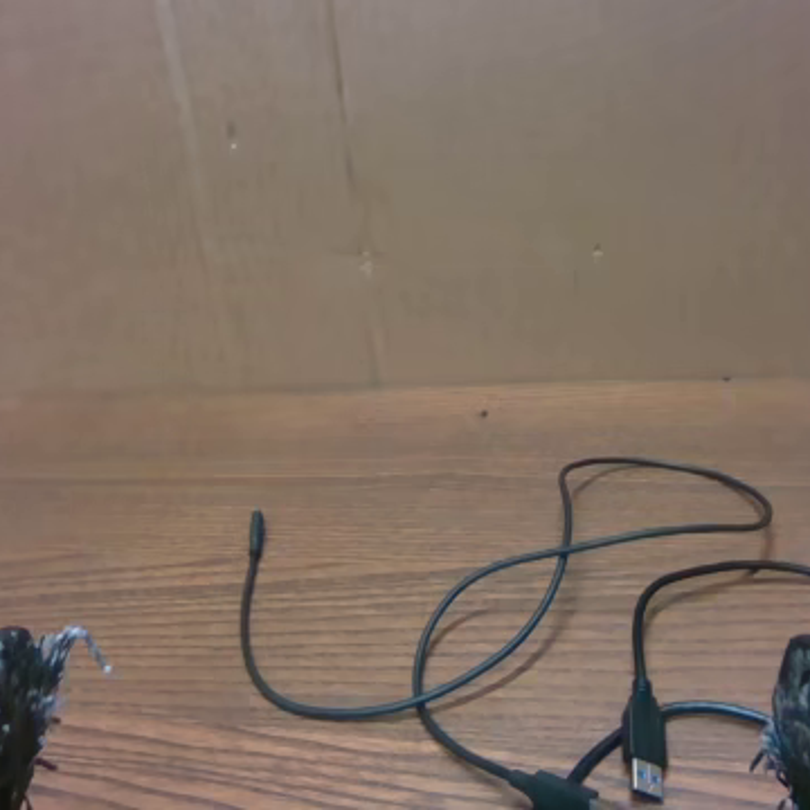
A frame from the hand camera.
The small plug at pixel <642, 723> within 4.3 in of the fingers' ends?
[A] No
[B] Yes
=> A
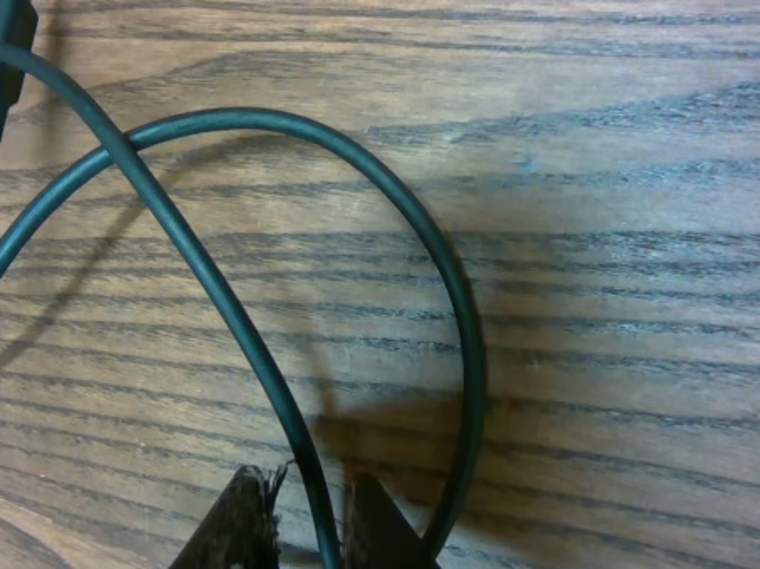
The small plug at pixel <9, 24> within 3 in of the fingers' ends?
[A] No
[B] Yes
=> A
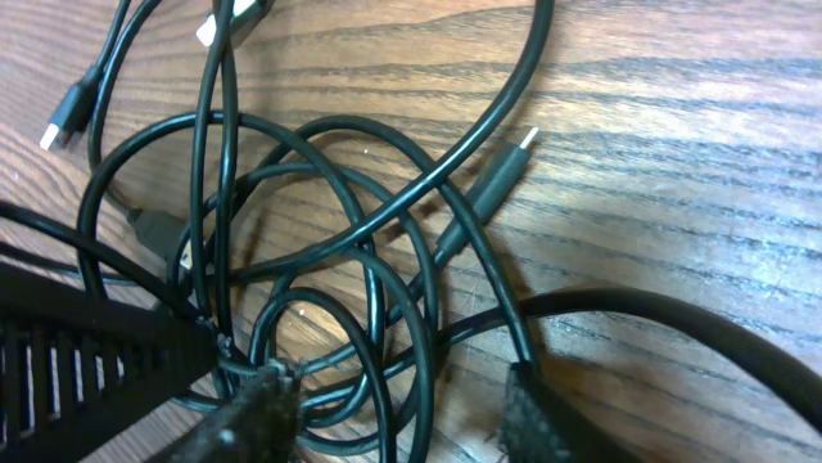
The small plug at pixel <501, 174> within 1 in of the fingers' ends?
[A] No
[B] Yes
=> A
